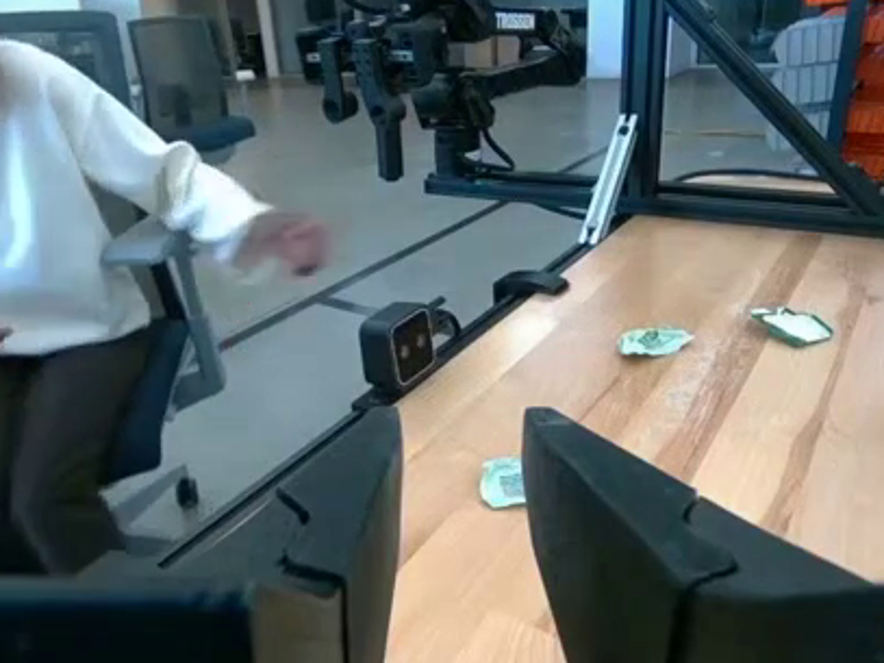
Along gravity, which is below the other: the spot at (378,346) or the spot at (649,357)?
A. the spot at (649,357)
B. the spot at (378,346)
A
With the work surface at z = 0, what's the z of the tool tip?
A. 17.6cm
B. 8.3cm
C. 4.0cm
A
